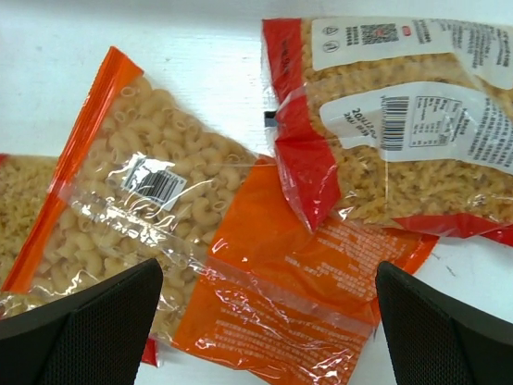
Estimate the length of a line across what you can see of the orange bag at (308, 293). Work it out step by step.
Physical size ≈ 13.6 cm
Opposite edges: (213, 242), (373, 328)
Apparent size = √((373 − 213)² + (328 − 242)²) = 182 px
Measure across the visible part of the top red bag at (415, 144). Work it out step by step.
Physical size ≈ 13.8 cm
Opposite edges: (411, 230), (421, 20)
Apparent size = √((421 − 411)² + (230 − 20)²) = 210 px
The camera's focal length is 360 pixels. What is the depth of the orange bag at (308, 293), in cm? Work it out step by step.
Depth = focal length × physical size / apparent size = 360 × 13.6 / 182 = 26.9 cm
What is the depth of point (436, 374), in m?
0.091
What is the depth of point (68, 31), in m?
0.307
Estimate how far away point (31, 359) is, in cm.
7.3
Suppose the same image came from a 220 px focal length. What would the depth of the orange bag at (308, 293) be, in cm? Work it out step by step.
Depth = focal length × physical size / apparent size = 220 × 13.6 / 182 = 16.4 cm
